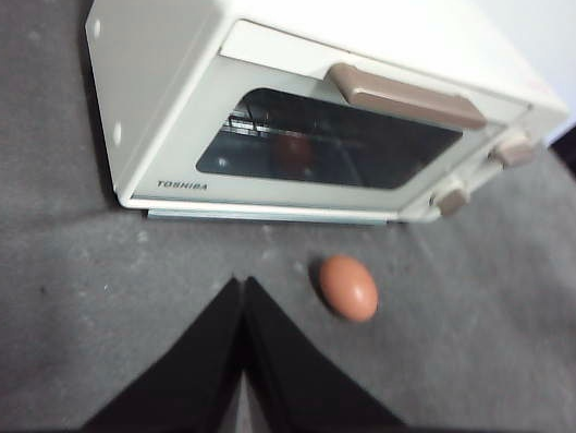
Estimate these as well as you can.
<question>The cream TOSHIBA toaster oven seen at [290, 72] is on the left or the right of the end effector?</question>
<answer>right</answer>
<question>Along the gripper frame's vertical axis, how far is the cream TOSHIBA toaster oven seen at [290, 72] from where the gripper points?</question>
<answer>up 2.4 cm</answer>
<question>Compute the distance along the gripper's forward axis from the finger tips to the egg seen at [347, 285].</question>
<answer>25.4 cm</answer>
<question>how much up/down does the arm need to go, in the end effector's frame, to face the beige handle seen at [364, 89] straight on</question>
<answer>up 1.5 cm</answer>
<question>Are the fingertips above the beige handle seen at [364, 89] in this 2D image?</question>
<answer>no</answer>
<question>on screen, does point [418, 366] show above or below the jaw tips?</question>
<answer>below</answer>
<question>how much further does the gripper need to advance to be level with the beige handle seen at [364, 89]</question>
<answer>18.2 cm</answer>
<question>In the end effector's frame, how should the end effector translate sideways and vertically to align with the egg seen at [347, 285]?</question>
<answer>right 8.7 cm and down 16.6 cm</answer>
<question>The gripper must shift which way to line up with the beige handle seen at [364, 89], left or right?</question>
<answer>right</answer>
